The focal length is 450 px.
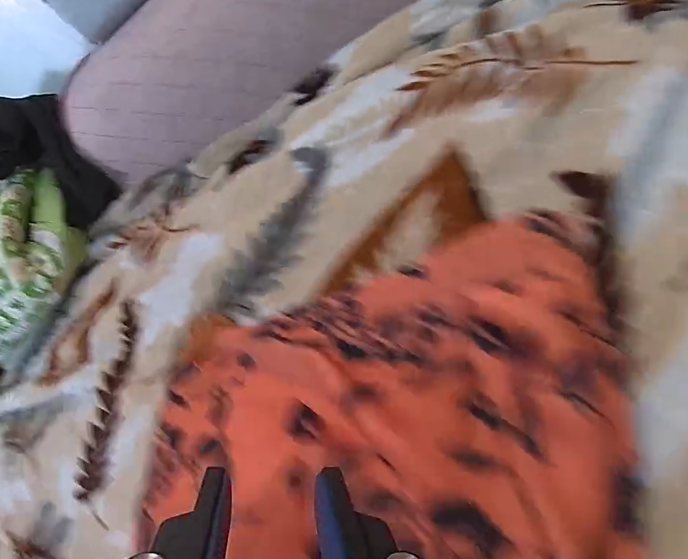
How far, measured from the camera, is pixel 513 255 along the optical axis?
0.606ft

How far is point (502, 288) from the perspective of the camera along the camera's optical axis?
0.177m

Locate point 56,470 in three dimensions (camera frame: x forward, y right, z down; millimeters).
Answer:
(356, -292, 189)

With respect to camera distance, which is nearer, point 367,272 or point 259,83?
point 367,272

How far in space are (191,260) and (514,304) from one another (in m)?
0.306

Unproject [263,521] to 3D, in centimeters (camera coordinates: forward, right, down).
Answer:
(15.9, -3.1, 9.8)

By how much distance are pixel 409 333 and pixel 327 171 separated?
19.7cm

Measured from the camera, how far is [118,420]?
34.1 centimetres

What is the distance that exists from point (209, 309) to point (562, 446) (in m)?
0.289

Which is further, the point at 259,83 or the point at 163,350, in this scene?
the point at 259,83

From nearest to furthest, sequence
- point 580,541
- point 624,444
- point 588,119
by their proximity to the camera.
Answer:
point 580,541 → point 624,444 → point 588,119

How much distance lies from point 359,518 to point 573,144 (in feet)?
0.794

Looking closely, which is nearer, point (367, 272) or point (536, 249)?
point (536, 249)

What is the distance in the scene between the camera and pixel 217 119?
1.503ft

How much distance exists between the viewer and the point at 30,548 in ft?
0.989

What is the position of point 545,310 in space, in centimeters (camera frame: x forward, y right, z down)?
(15.9, 7.8, 0.9)

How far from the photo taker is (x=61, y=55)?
0.620m

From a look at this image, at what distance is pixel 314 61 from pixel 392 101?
4.70 inches

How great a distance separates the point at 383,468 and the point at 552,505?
65mm

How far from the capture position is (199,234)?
1.357 ft

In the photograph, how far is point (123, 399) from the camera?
1.149ft

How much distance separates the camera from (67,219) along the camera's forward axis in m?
0.514

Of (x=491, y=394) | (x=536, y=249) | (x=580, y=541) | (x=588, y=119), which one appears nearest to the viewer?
(x=580, y=541)
